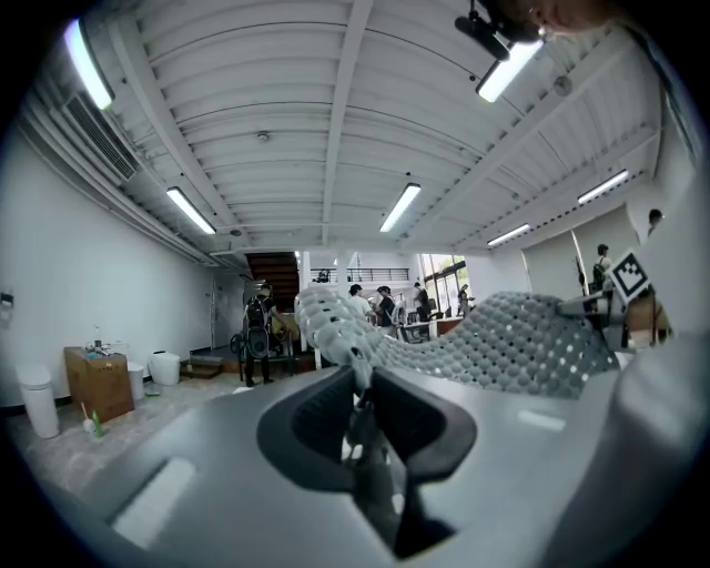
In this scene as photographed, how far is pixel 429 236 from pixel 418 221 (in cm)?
89.3

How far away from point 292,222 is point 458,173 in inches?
103.73

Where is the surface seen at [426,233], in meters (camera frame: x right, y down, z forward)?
(1.540, -1.164, 3.698)

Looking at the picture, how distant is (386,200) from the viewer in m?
2.53

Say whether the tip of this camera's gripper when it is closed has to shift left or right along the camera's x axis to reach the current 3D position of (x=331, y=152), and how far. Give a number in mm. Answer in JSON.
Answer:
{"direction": "left", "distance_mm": 309}

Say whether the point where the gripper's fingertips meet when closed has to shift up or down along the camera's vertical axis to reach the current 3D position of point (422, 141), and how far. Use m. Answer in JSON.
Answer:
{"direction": "up", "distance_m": 1.616}

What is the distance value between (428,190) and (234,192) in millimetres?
2858

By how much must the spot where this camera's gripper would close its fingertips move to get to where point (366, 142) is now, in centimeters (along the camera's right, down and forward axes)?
(5.6, -156.3, 138.0)

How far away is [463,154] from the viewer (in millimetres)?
1579

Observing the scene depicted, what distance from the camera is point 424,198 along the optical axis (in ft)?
8.12

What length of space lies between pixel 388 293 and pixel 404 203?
1.62m

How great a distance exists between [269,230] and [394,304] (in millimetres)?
2819

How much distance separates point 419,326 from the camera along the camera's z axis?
3504 millimetres

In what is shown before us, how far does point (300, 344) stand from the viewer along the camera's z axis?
3.32 m

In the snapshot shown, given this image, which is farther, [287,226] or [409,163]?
[287,226]

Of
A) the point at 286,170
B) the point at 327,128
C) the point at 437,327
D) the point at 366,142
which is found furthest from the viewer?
the point at 437,327

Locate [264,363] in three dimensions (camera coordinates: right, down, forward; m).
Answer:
(-1.524, 1.275, 2.309)

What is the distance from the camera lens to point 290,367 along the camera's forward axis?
8.788 ft

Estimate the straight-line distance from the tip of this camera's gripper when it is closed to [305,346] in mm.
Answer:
3601

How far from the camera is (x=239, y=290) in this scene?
403.6cm

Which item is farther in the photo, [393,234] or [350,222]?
[393,234]

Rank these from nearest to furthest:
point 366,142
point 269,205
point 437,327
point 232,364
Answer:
point 366,142
point 269,205
point 232,364
point 437,327

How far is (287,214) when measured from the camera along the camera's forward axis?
2.63m

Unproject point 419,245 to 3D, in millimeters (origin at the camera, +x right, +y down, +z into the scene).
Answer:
(1485, -942, 4032)

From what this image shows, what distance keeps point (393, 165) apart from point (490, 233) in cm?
311.7

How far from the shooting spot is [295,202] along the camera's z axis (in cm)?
236.3
